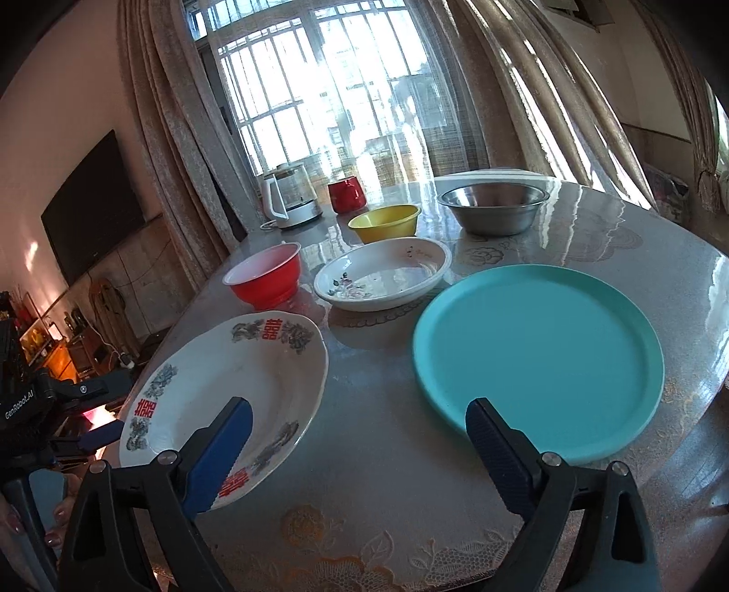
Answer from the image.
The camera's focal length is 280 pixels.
* **point <303, 170> or point <345, 135> farther away:** point <345, 135>
* **estimated depth of point <474, 540> (metres):** 0.09
* **closer: point <484, 117> or point <515, 530>:** point <515, 530>
